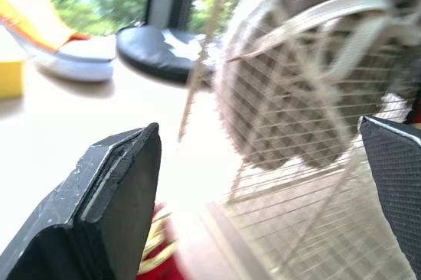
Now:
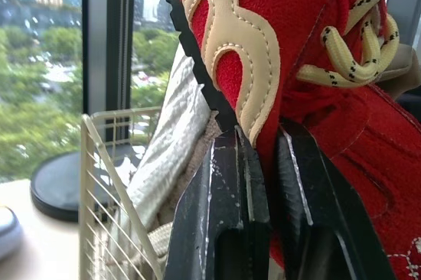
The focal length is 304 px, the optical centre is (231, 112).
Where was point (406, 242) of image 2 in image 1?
out of view
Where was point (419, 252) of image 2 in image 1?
out of view
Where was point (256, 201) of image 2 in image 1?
on the gripper
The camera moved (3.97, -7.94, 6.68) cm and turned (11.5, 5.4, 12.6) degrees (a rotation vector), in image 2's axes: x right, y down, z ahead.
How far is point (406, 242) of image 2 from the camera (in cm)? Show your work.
In image 1: out of view, so can't triangulate
Depth by eye: about 9.9 cm
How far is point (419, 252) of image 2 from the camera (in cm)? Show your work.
In image 1: out of view, so can't triangulate
Depth by eye: about 9.8 cm
